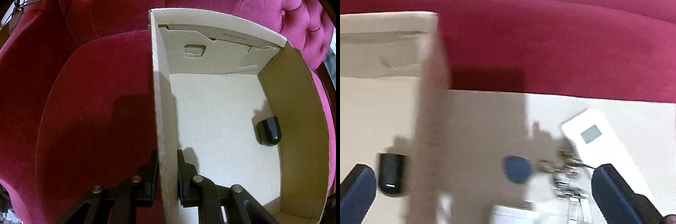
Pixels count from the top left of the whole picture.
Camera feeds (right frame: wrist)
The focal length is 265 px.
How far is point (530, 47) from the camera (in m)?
0.340
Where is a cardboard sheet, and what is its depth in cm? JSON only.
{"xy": [663, 164], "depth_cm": 26.6}
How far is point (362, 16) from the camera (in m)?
0.214
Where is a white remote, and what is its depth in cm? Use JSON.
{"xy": [597, 140], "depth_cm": 26.9}
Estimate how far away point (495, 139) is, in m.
0.289
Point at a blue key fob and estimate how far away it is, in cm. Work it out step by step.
Location: (517, 168)
Opposite edges: (504, 169), (532, 169)
Span in the image = 532 - 504 = 28 px
Actual span ≈ 3.0 cm
Depth = focal length × actual span / span in the image = 265 × 3.0 / 28 = 28.4 cm
